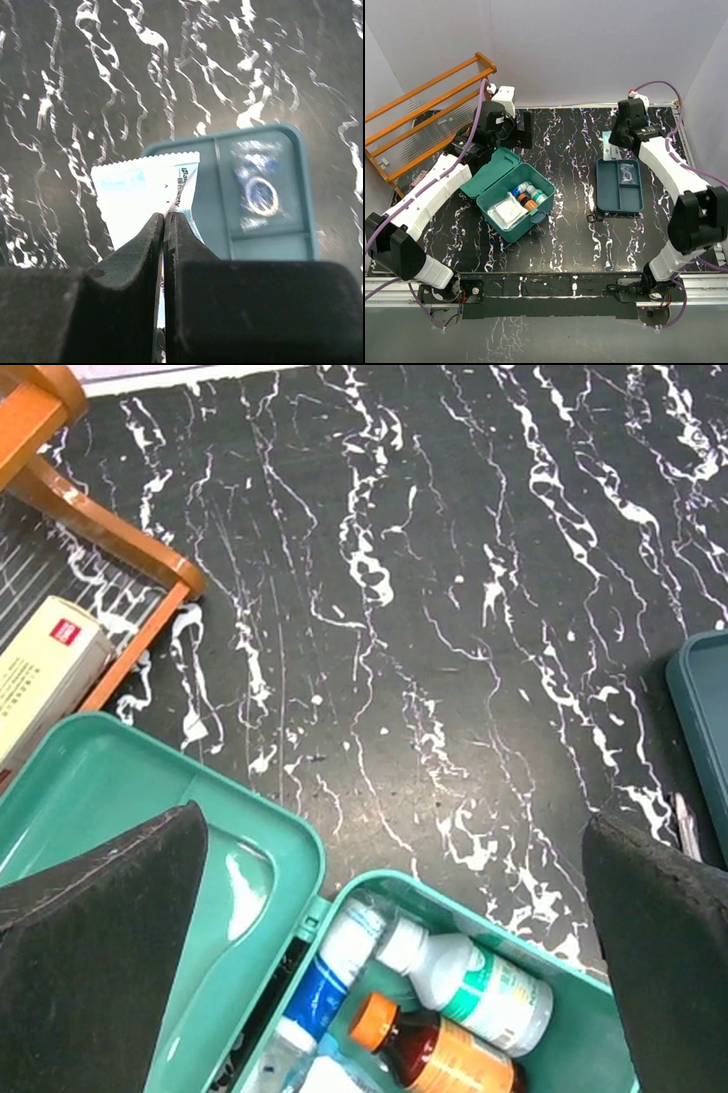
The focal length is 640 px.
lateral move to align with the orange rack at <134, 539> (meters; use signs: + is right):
-0.159
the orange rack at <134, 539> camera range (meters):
0.381
